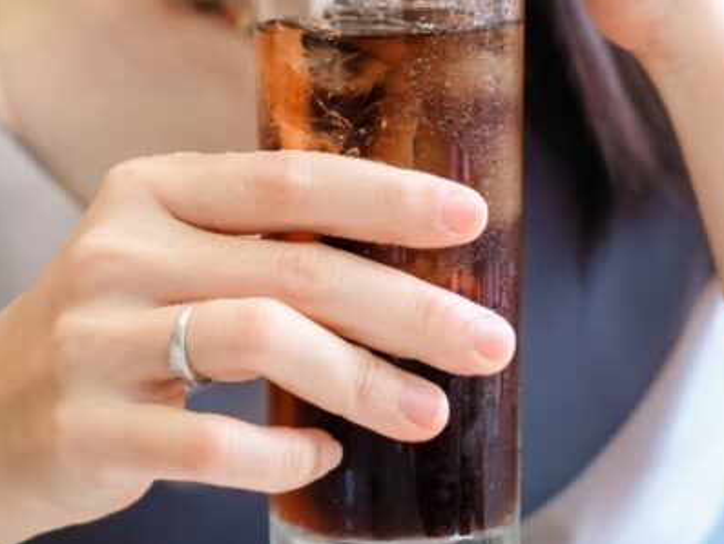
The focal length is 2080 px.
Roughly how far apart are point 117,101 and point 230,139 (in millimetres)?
82

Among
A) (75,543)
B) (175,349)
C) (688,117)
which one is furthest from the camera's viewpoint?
(75,543)

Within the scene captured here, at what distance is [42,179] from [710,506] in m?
0.54

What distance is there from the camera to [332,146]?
90 centimetres

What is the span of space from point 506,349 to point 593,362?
54 cm

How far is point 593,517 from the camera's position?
144 cm

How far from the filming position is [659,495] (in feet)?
4.86

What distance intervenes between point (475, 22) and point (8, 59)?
610 mm

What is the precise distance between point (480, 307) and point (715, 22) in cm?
30

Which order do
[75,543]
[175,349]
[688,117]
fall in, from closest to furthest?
1. [175,349]
2. [688,117]
3. [75,543]

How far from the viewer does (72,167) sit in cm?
144

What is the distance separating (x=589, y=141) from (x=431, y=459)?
0.52 meters

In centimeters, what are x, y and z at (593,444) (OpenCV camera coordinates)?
(16, 12, 144)

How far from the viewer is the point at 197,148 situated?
4.75 ft

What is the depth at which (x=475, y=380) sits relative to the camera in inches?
37.2

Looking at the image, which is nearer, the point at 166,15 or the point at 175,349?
the point at 175,349

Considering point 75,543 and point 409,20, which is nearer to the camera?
point 409,20

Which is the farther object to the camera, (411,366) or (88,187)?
(88,187)

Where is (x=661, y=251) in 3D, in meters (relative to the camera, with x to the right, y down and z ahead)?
(0.21, -0.01, 1.45)

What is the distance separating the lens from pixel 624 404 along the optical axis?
57.0 inches

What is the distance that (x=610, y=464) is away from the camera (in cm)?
144

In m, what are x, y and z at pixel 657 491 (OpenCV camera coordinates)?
(0.21, 0.16, 1.48)

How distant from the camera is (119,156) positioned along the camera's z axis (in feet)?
4.73
